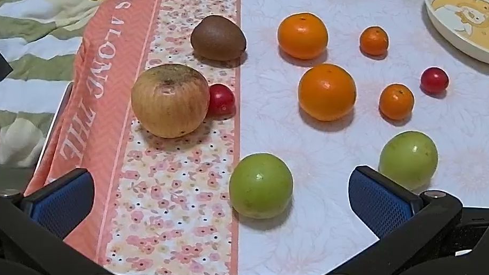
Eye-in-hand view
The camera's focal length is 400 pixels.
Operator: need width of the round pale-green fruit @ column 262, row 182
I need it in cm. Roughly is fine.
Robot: Roughly 5 centimeters.
